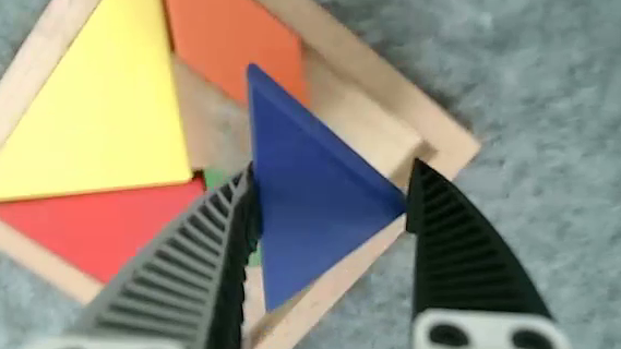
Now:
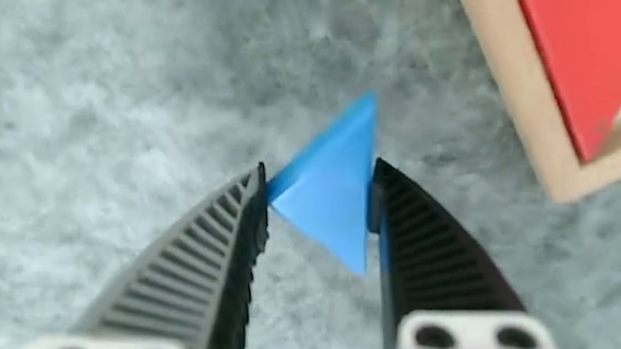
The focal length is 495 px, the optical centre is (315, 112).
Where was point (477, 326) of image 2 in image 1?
on the gripper
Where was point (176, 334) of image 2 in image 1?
on the gripper
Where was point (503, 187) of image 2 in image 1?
out of view
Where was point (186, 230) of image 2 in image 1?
on the gripper
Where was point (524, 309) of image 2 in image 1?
on the gripper
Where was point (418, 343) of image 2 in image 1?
on the gripper
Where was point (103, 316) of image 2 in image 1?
on the gripper
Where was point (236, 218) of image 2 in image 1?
on the gripper
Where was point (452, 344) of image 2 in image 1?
on the gripper
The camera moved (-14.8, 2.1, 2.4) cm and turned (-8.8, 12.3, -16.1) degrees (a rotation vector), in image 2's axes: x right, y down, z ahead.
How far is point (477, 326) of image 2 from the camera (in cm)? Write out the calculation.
Same point in image 1: it moves with the camera, so can't triangulate
Depth by eye ≈ 7.4 cm
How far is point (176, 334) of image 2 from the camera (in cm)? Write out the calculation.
Same point in image 1: it moves with the camera, so can't triangulate
Depth by eye ≈ 7.7 cm
